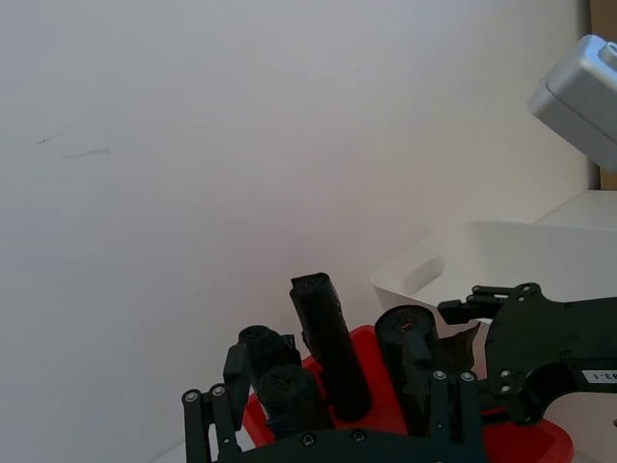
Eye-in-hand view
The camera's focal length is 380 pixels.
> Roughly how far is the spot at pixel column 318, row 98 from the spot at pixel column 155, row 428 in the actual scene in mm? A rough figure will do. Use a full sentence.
The spot at pixel column 318, row 98 and the spot at pixel column 155, row 428 sit about 449 mm from each other.
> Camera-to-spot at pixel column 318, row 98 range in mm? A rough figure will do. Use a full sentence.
The z-distance from the camera to the spot at pixel column 318, row 98 is 487 mm.
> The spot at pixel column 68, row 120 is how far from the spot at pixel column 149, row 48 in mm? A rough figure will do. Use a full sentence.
The distance of the spot at pixel column 149, row 48 from the spot at pixel column 68, row 120 is about 109 mm.
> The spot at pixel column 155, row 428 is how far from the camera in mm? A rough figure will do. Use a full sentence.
Looking through the camera, the spot at pixel column 155, row 428 is about 444 mm away.
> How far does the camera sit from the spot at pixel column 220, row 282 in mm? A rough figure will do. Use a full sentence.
The depth of the spot at pixel column 220, row 282 is 458 mm.
